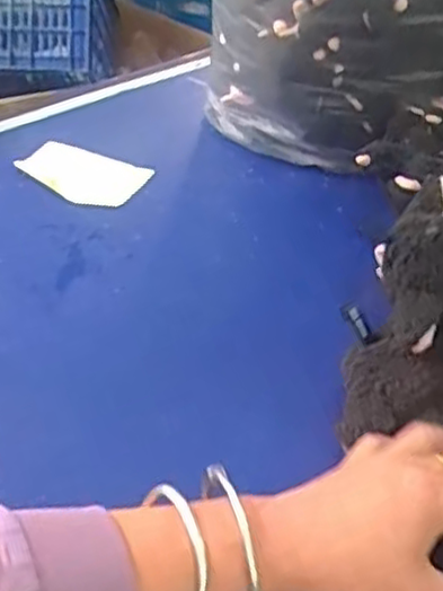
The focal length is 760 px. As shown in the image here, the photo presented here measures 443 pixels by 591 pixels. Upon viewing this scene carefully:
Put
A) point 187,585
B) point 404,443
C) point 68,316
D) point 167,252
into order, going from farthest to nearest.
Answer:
1. point 167,252
2. point 68,316
3. point 404,443
4. point 187,585

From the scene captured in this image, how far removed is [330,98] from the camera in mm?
758

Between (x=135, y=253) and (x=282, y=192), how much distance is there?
0.623 feet

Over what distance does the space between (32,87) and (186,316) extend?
1096 mm

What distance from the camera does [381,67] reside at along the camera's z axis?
0.734 meters

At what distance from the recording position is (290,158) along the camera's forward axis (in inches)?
31.81

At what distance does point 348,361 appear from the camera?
50.4 cm

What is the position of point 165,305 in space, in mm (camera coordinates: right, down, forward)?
(-43, 7, 591)

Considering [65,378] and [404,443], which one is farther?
[65,378]

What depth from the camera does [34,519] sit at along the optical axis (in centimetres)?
36.4

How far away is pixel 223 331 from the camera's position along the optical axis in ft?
1.898

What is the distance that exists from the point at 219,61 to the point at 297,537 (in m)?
0.607

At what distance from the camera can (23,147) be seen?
0.776 meters

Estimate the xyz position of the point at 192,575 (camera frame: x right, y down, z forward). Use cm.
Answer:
(-1.3, 12.5, 35.3)

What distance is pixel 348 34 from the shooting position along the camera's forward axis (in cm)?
71.6

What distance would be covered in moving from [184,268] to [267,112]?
9.68 inches

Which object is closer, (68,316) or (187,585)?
(187,585)

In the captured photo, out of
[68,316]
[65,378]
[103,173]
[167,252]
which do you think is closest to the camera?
[65,378]

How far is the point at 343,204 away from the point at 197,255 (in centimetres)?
17.8

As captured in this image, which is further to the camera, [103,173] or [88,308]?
[103,173]

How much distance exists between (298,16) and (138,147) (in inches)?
8.44

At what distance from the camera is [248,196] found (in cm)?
75.5

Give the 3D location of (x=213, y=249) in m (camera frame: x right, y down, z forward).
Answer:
(-0.007, -0.039, 0.647)
